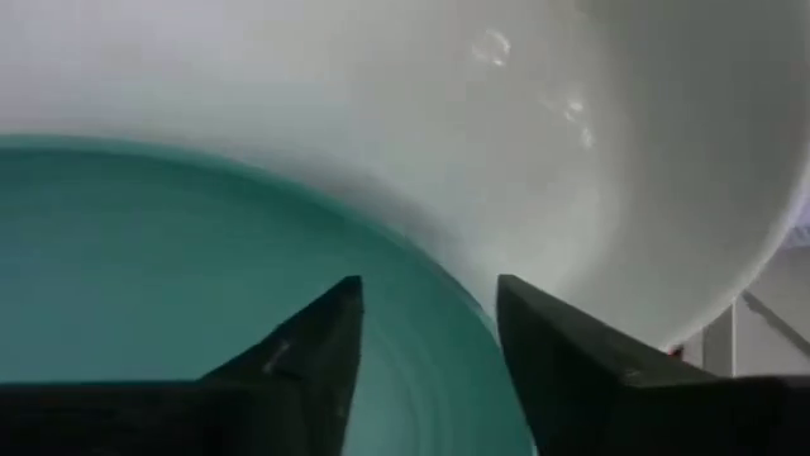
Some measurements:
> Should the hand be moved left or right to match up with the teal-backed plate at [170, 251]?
left
